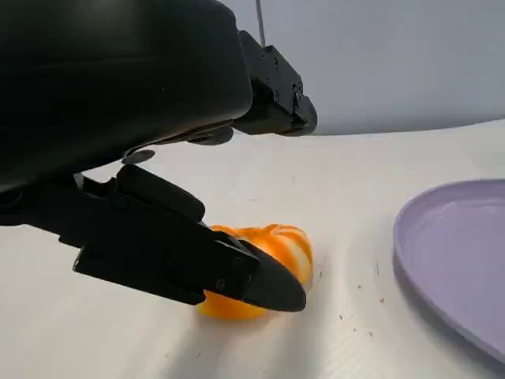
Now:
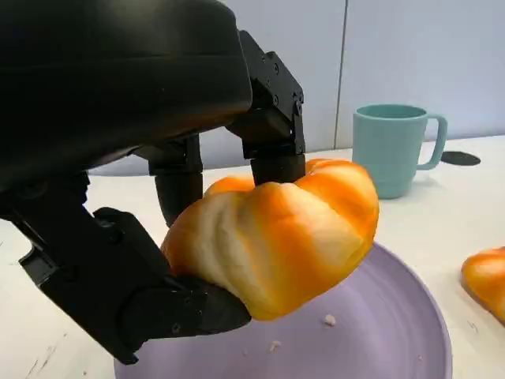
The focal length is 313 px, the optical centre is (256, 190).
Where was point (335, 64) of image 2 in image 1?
out of view
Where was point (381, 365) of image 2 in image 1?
out of view
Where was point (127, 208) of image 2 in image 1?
[330, 165]
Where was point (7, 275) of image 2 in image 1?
[253, 212]
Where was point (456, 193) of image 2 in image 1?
out of view
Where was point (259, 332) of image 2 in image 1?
out of view
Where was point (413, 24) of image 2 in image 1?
out of view
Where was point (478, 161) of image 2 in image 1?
out of view
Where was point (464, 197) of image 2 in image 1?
out of view
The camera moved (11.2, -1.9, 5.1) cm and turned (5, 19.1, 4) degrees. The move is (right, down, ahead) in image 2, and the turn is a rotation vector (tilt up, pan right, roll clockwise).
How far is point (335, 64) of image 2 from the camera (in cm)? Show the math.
Same point in image 1: out of view, so can't triangulate
Depth by eye ≈ 44.8 cm
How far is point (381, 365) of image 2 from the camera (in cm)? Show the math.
Same point in image 1: out of view, so can't triangulate
Depth by eye ≈ 17.9 cm
